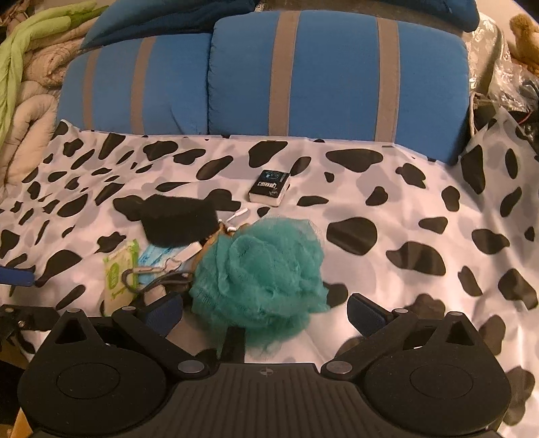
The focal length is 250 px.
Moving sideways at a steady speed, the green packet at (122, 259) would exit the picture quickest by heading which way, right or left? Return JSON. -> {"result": "left"}
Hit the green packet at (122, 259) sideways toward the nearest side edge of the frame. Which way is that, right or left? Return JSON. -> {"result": "left"}
